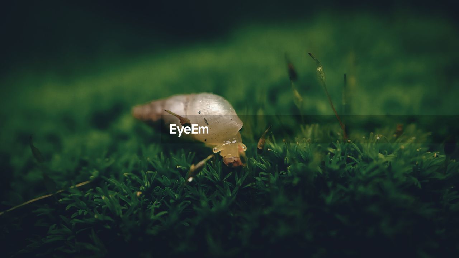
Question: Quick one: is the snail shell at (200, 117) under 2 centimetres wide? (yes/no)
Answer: Yes.

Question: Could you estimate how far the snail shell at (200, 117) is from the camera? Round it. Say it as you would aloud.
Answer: Five centimetres.

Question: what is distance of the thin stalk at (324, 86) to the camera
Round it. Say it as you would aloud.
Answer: Five centimetres.

